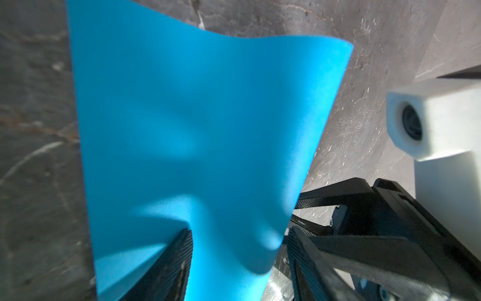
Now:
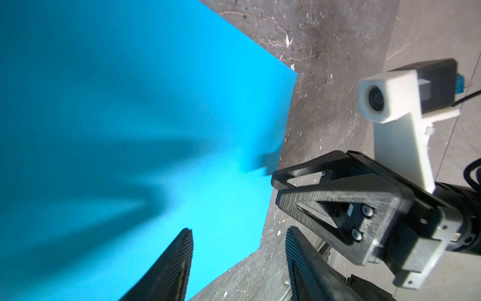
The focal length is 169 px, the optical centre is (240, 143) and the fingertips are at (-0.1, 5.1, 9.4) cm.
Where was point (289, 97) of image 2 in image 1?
[328, 109]
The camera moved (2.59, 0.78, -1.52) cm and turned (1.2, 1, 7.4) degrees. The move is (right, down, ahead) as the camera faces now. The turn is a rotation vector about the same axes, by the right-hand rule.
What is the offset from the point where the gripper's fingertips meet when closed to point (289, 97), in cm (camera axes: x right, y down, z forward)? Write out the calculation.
In image 1: (328, 109)
Lens distortion: small
With the camera's turn undone = (328, 109) rotated by (-1.2, -1, -7.4) degrees = (319, 102)
Disparity in x = 319 - 289 = 30 px
Pixels from centre = 319 - 240 = 79 px
Depth = (focal length * move right - pixels from centre * move ahead) / disparity = (169 * 2.59 - 79 * (-1.52)) / 30 = (437.71 - (-120.08)) / 30 = 557.79 / 30 = 18.6 cm
Right of the camera ~ 5.4 cm
Down from the camera ~ -4.6 cm
Offset = (right, down, depth) - fingertips = (5.4, -4.6, 18.6) - (-0.1, 5.1, 9.4) = (5.5, -9.7, 9.2) cm
Between the fingers? no
